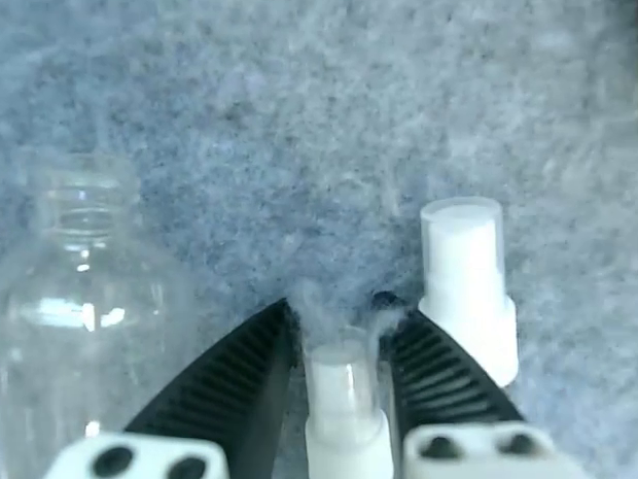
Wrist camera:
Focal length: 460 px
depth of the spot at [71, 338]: 12 cm
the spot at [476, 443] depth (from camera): 8 cm
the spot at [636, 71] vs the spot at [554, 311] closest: the spot at [636, 71]
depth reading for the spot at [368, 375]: 11 cm
